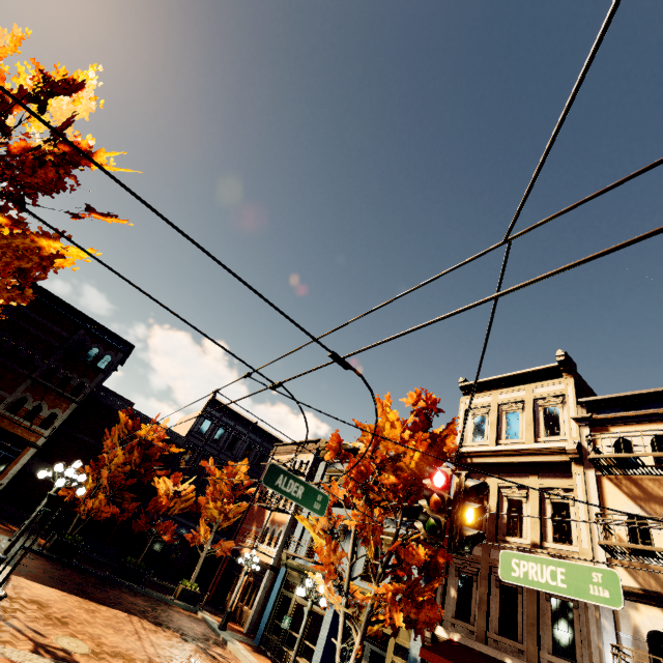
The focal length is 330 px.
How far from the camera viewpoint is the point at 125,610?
45.6 feet

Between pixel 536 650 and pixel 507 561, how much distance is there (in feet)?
23.6

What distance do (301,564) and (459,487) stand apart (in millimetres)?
18342

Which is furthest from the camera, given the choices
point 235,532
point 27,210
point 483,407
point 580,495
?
point 235,532

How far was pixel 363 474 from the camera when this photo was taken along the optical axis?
1319 centimetres

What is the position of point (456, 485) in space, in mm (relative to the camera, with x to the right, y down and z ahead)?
(1747, 2154, 4641)

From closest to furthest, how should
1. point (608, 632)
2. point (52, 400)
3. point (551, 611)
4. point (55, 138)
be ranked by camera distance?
point (55, 138)
point (608, 632)
point (551, 611)
point (52, 400)

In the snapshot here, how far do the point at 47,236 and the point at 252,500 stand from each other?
27.1 meters

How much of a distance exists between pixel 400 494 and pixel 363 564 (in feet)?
20.0

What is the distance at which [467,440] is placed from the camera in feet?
52.9

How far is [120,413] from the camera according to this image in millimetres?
20328

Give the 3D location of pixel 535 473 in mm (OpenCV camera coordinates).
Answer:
(7992, 5593, 13016)

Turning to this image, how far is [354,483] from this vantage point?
510 inches

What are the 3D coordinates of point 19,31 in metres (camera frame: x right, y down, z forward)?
(-6.11, -5.87, 6.49)

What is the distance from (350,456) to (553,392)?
9.11 m

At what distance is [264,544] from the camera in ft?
75.9

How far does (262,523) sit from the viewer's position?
24953 mm

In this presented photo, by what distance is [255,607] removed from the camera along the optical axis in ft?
64.5

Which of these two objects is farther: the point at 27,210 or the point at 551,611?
the point at 551,611

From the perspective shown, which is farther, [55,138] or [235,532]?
[235,532]

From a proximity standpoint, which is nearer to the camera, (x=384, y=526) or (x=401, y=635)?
(x=384, y=526)

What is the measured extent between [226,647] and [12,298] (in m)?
17.3

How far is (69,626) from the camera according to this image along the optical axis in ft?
33.1
